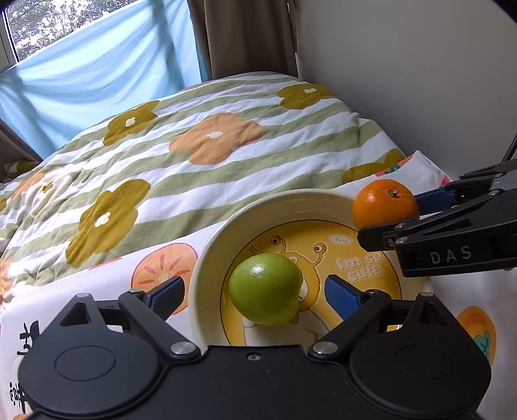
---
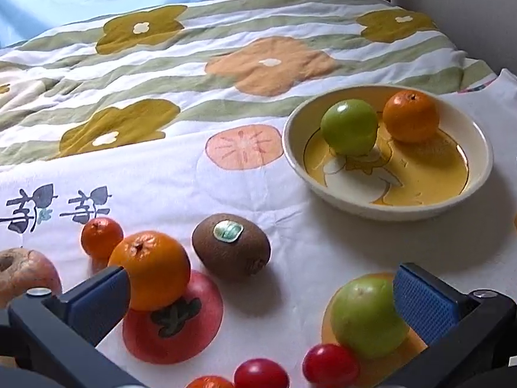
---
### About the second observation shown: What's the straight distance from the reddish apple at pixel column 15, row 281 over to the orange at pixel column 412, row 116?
14.7 inches.

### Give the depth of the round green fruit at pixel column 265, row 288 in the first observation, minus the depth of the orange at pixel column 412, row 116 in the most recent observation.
-10.3 inches.

